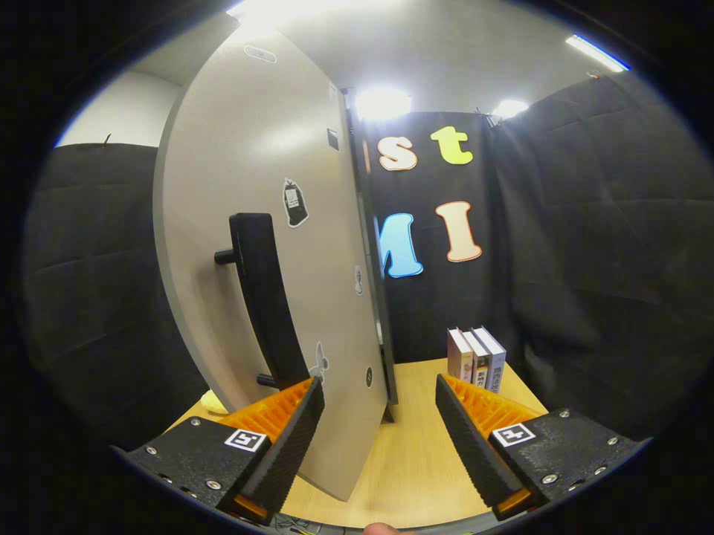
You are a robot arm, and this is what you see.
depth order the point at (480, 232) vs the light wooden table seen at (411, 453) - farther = point at (480, 232)
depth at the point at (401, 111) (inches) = 40.2
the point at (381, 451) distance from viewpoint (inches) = 16.7
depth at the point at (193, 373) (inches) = 34.2
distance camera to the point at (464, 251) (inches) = 38.8
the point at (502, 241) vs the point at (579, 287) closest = point at (579, 287)
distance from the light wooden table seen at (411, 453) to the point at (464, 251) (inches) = 35.4
